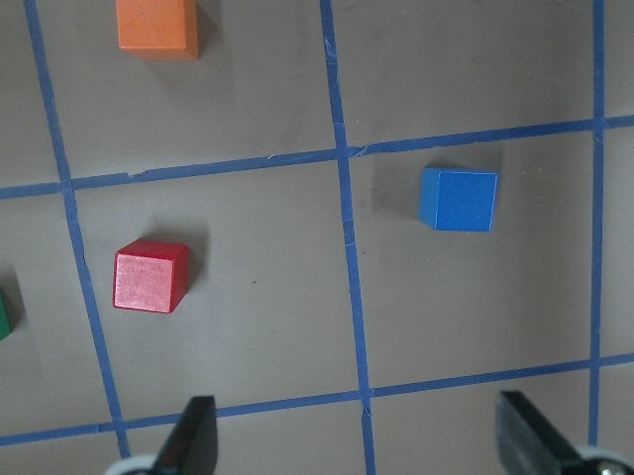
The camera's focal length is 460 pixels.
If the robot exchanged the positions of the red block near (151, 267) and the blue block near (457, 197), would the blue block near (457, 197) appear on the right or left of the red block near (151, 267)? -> left
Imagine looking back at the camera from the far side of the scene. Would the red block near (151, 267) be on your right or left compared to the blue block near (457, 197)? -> right
